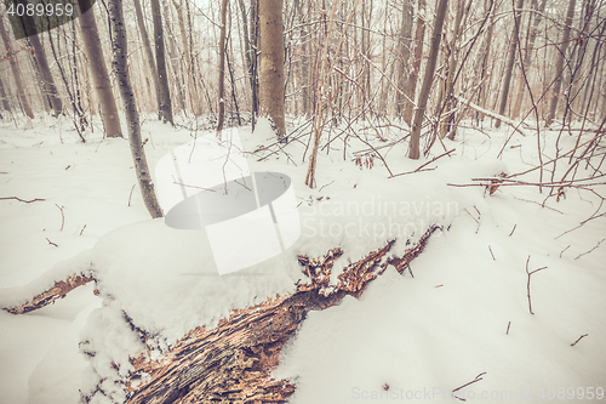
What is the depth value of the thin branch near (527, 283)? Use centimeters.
119.9 centimeters
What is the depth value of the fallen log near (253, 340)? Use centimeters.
102.5 centimeters
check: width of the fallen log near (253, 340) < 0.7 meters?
yep
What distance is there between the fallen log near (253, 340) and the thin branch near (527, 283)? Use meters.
1.207 meters
